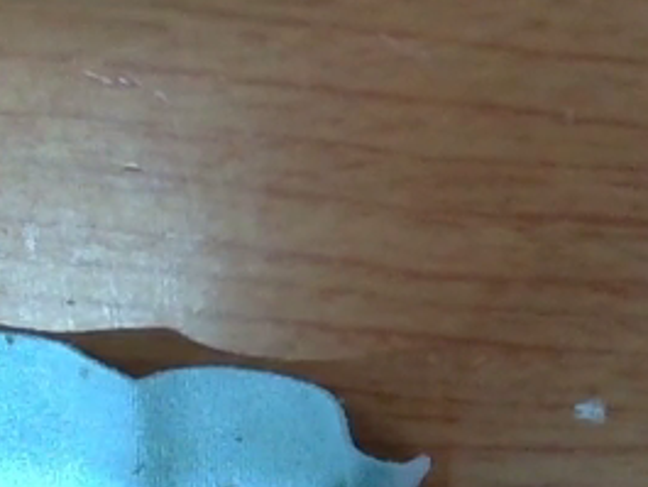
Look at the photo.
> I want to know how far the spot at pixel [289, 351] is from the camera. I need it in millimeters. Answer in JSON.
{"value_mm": 88}
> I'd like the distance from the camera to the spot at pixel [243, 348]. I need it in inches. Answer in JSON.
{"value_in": 3.5}
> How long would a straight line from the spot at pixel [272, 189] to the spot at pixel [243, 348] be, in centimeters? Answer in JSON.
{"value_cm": 1.6}
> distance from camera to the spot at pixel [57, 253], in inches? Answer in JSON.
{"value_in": 3.4}
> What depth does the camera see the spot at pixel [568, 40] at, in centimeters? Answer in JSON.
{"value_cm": 7.2}
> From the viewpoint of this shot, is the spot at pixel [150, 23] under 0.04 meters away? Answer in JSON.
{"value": false}
